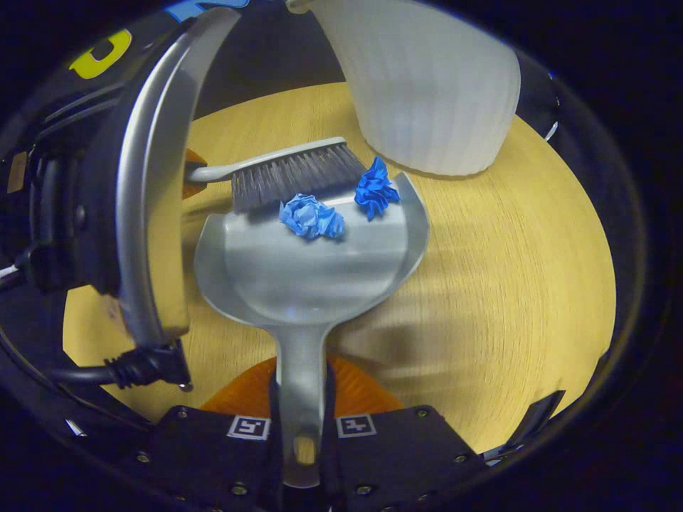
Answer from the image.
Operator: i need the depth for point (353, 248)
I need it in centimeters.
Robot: ~19.6 cm.
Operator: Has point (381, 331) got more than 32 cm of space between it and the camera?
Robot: No.
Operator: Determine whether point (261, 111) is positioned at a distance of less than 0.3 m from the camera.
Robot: No.
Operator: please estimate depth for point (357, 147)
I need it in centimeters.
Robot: ~27.6 cm.
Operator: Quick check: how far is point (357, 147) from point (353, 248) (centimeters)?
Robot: ~17.8 cm.
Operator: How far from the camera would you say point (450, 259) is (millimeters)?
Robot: ~197 mm.
